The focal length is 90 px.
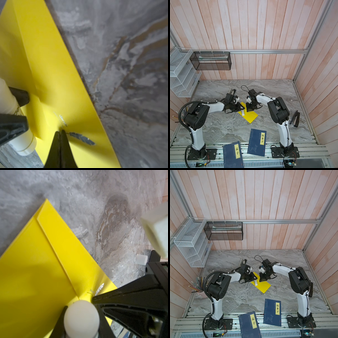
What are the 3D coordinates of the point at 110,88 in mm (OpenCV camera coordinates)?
(16, 3, 67)

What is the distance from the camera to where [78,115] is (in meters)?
0.079

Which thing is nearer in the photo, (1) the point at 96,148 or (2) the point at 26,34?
(2) the point at 26,34

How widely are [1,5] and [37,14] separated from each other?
41 millimetres

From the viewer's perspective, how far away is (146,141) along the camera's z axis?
73 millimetres

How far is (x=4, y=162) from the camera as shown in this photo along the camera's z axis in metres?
0.214

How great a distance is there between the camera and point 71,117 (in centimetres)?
8.1

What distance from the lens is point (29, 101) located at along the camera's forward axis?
90 mm

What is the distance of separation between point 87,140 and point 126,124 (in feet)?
0.115

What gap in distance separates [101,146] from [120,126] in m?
0.025

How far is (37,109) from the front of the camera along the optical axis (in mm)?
92

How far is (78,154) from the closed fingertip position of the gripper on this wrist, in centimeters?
2.6

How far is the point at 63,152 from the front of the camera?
0.065 metres

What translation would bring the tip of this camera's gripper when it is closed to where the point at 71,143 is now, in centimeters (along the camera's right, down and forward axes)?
(1.3, 0.7, 0.2)

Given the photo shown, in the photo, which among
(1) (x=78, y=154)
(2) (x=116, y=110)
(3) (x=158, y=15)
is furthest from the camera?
(1) (x=78, y=154)

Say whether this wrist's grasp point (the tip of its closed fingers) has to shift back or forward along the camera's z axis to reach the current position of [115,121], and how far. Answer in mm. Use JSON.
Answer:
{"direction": "back", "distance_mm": 17}

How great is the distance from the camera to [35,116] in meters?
0.098

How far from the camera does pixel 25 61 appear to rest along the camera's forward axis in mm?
74

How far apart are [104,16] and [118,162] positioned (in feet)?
0.324

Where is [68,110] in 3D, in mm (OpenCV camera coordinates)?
(-14, 21, 80)

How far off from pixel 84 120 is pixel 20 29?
0.087 metres

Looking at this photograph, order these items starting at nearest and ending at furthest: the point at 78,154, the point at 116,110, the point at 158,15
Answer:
the point at 158,15
the point at 116,110
the point at 78,154

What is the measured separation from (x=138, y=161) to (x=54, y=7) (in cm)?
11.5

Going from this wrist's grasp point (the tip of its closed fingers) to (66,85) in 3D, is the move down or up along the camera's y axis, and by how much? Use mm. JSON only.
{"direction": "up", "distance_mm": 48}

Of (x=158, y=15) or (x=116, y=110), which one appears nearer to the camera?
(x=158, y=15)

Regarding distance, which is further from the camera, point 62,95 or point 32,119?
point 32,119

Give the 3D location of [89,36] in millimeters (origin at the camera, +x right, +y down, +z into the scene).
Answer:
(3, -26, 58)
